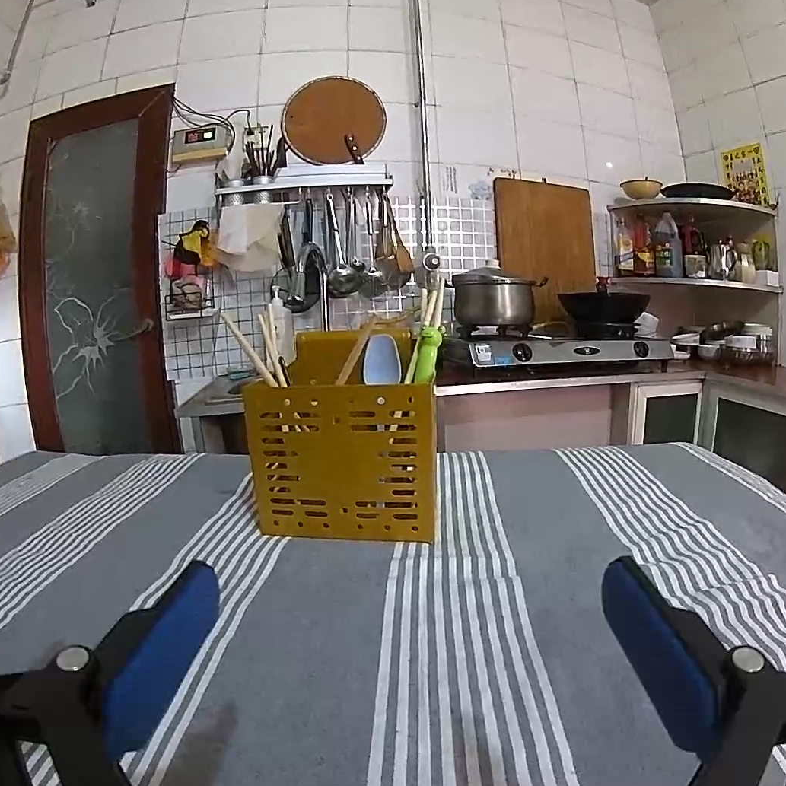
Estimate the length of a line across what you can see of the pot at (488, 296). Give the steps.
Actual size ≈ 23.0 cm
Edge pixels: (454, 296), (533, 296)
Size in pixels = 533 - 454 = 79 px
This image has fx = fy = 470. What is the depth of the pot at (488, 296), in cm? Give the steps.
Distance from the camera = focal length · actual size / size in pixels = 470 · 23.0 / 79 = 136.8 cm
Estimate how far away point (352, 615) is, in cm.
27.1
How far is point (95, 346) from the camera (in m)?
1.423
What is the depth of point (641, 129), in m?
1.675
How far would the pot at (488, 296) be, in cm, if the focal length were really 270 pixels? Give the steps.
Distance from the camera = focal length · actual size / size in pixels = 270 · 23.0 / 79 = 78.6 cm
